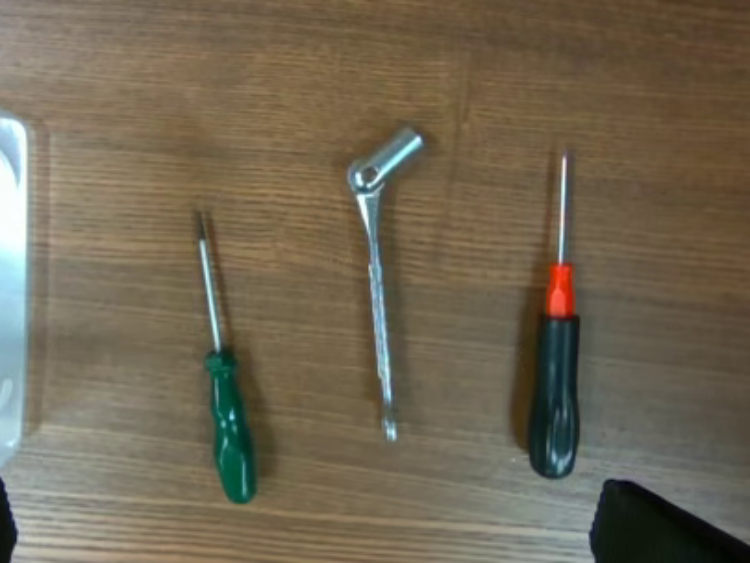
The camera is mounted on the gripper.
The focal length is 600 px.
The small metal socket wrench located at <378, 308> is positioned to the gripper's right.
Only counting the approach direction, the green screwdriver located at <226, 439> is forward of the fingertip plane by 152 mm.
Projected onto the approach axis, the distance from the fingertips to the red collar located at <560, 293> comes to 168 mm.
Measured against the claw, the red collar located at <560, 293> lies right.
The camera sees the small metal socket wrench located at <378, 308> at a depth of 278 mm.
